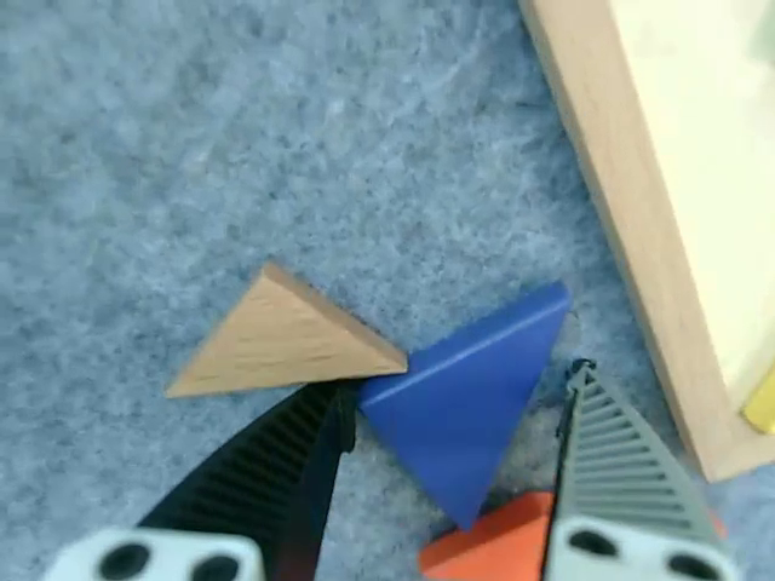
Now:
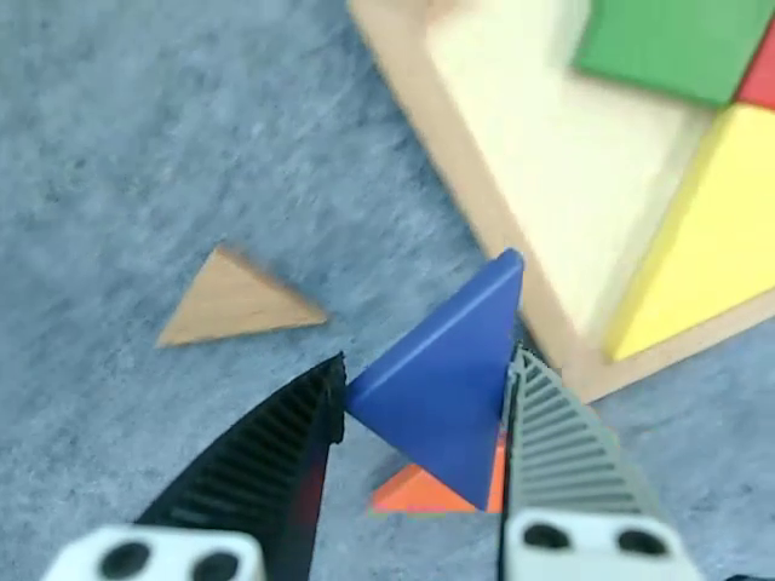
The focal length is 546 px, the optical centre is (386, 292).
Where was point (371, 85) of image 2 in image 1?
[506, 55]
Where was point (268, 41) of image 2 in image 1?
out of view
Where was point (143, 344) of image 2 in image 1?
[147, 384]
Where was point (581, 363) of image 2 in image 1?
[719, 434]
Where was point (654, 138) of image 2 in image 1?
out of view
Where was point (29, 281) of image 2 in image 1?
out of view
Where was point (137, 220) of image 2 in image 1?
[148, 223]
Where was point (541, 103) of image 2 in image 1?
[740, 97]
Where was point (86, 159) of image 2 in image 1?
[76, 131]
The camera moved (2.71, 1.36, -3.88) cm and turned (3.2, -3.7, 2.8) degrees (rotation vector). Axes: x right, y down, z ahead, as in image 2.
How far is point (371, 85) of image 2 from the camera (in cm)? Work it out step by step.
Match in image 1: (506, 55)
Lens distortion: small
With the camera's turn undone = (506, 55) rotated by (-3.2, 3.7, -2.8) degrees = (529, 81)
Disparity in x = 529 − 371 = 158 px
Pixels from centre = 529 − 386 = 143 px
Depth = (focal length × move right − pixels from centre × move ahead) / disparity = (546 × 2.71 − 143 × (-3.88)) / 158 = (1479.66 − (-554.84)) / 158 = 2034.5 / 158 = 12.9 cm
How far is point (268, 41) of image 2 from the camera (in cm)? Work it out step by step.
Match in image 1: out of view, so can't triangulate
Depth by eye ≈ 12.4 cm
